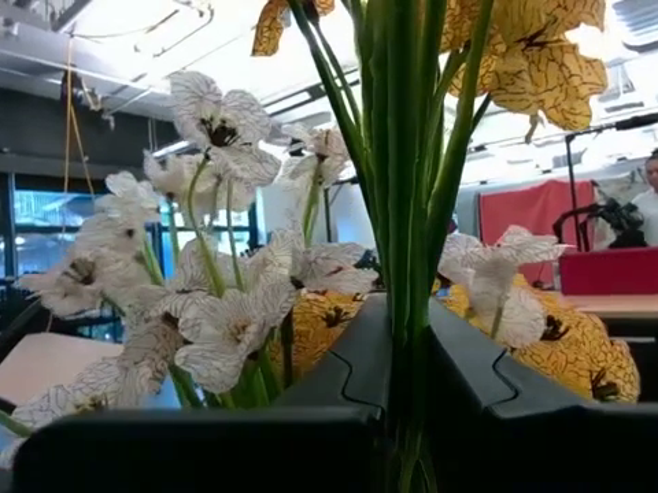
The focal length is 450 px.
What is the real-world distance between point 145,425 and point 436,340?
0.056 meters

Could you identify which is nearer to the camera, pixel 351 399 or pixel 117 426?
pixel 117 426

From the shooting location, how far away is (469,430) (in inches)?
2.54

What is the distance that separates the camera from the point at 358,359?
0.234 ft

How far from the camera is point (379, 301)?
3.92 inches

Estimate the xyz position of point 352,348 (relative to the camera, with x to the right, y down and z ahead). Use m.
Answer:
(0.004, 0.017, 0.076)

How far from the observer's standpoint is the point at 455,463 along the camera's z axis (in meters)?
0.072

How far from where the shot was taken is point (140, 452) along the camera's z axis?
3.5cm

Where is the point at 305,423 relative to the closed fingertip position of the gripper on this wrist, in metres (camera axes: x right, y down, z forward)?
(-0.022, -0.004, -0.073)

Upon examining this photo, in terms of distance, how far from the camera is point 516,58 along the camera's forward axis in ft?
0.331

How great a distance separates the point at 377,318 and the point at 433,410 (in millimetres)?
21

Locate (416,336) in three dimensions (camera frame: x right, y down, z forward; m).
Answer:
(0.018, 0.018, 0.089)

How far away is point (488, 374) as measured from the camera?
65 mm

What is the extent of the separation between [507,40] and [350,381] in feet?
0.283

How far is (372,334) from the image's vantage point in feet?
0.264

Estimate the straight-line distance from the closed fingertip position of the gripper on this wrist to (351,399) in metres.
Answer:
0.052

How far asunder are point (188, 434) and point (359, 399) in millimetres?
29

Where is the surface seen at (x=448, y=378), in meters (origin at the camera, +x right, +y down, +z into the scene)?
(0.020, 0.022, 0.073)

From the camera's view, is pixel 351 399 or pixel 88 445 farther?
pixel 351 399

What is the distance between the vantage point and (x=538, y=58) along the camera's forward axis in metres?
0.100
